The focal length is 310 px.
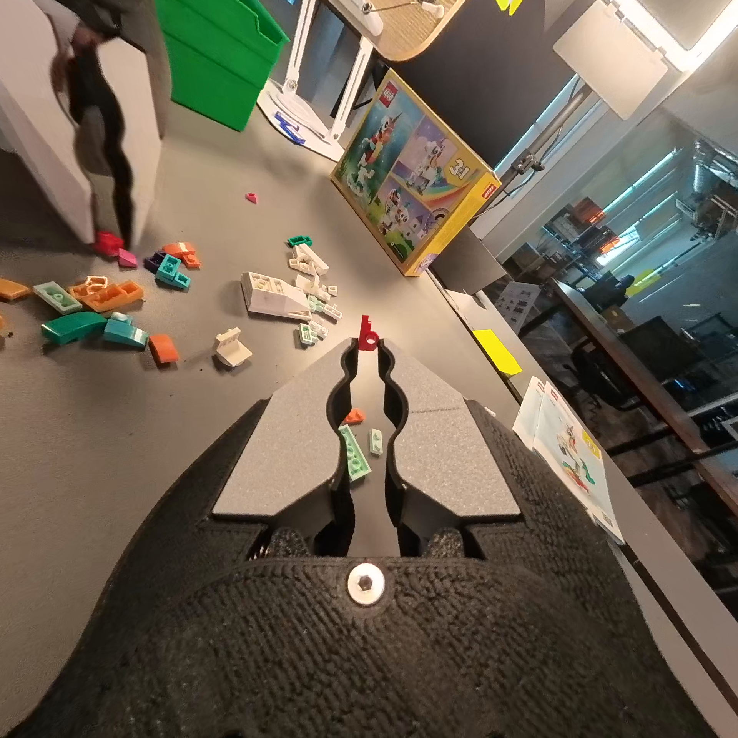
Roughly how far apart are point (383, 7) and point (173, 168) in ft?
1.208

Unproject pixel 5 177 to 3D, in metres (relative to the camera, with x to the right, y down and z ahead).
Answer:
(-0.192, -0.101, 0.163)

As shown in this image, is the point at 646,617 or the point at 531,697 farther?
the point at 646,617

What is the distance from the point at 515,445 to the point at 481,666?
0.049 metres

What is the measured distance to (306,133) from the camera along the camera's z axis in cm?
49.2

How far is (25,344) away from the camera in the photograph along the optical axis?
12.7 cm

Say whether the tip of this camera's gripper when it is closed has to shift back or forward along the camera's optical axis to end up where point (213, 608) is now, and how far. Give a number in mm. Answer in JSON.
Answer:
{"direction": "back", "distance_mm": 106}

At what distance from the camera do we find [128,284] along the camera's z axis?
0.161m

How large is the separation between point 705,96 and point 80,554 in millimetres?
5861

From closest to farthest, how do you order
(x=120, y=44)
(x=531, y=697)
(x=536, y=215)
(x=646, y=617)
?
(x=531, y=697)
(x=120, y=44)
(x=646, y=617)
(x=536, y=215)

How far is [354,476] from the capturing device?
17.8cm

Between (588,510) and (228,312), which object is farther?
(588,510)

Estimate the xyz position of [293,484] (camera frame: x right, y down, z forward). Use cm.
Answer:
(-1.7, 2.6, 7.1)

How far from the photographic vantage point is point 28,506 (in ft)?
0.335

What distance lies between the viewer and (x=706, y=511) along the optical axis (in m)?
1.641

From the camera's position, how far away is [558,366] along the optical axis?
11.727ft

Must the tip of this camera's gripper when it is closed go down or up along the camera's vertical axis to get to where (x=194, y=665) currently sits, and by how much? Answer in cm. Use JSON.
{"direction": "down", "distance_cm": 5.4}

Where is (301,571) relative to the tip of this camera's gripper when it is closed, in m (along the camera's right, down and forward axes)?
(-0.011, 0.047, -0.102)

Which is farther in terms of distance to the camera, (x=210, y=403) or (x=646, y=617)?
(x=646, y=617)

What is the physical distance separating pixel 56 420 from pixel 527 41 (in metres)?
2.194

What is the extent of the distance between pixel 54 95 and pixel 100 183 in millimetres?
68

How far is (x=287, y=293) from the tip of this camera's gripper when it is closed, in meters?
0.099

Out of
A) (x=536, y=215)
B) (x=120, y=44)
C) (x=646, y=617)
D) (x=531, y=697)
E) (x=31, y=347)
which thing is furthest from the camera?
(x=536, y=215)

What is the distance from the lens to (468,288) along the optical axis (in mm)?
523

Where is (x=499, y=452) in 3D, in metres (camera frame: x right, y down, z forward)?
(0.033, 0.021, 0.078)

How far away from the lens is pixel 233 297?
0.209 metres

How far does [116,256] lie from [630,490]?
2.005 ft
